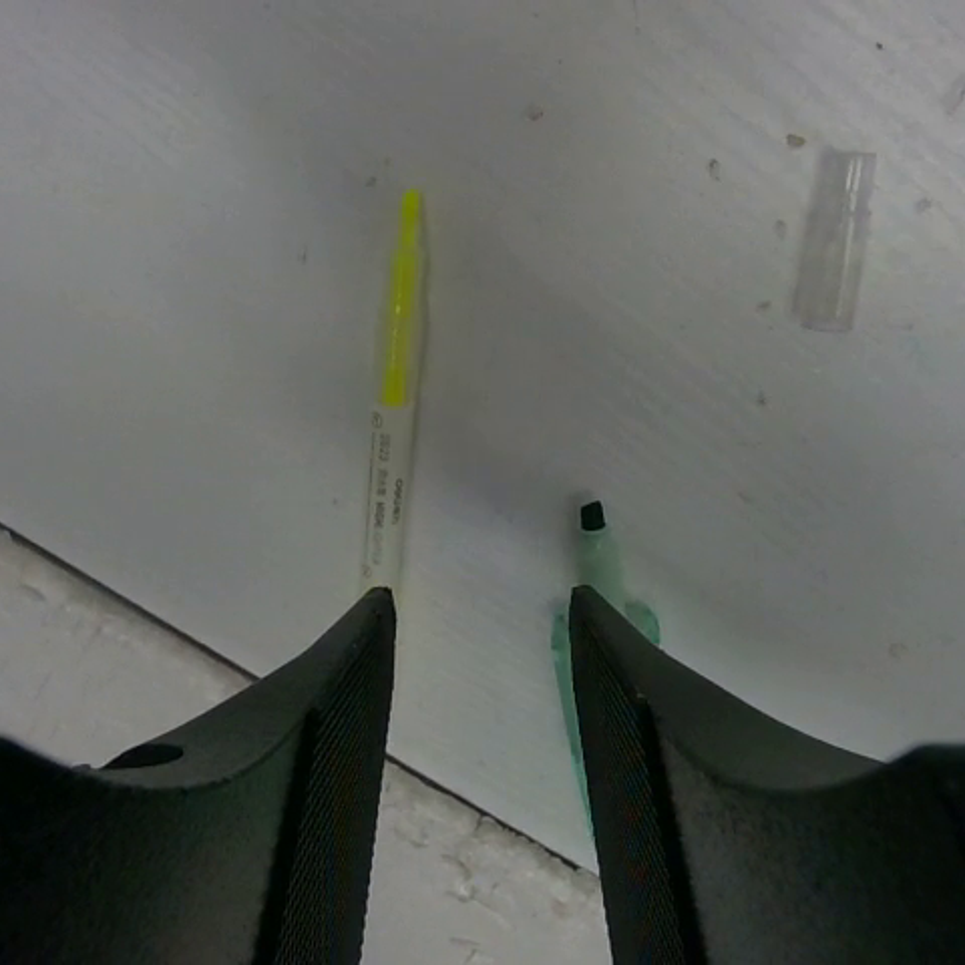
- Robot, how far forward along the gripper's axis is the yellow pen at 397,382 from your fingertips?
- Roughly 53 mm.
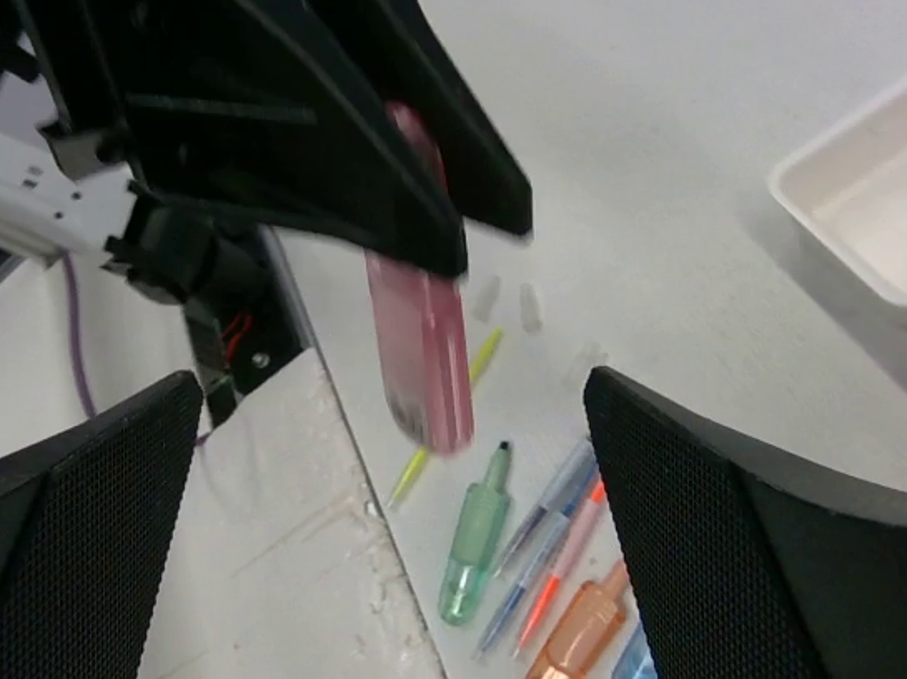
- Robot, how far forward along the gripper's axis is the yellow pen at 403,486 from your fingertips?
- Roughly 102 mm.
